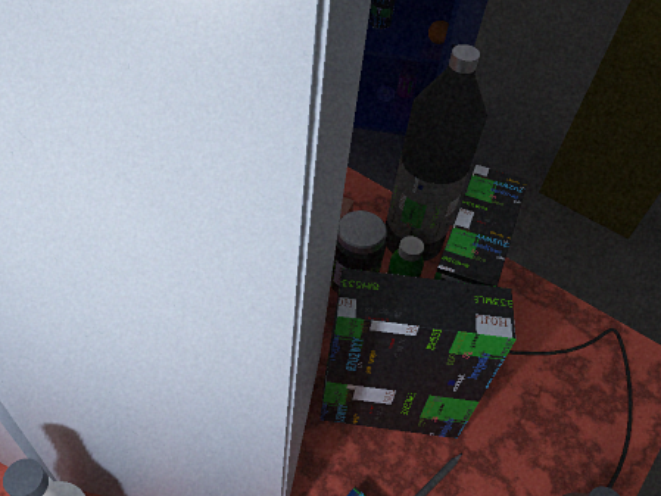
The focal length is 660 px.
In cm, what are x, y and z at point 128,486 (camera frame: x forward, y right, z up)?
(65.7, -20.8, -24.6)

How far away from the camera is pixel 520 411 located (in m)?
0.814

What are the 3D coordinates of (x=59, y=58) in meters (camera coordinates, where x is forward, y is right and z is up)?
(0.255, -0.106, 0.074)

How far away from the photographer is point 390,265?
854 millimetres

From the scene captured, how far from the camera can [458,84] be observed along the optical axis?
0.751 metres

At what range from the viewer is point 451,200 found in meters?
0.865

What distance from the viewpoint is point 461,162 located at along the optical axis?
0.812 meters

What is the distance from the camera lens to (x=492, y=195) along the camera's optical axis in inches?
29.28

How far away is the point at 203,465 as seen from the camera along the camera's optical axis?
56.9 cm

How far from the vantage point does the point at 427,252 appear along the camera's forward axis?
93.8cm

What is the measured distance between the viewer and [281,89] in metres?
0.249
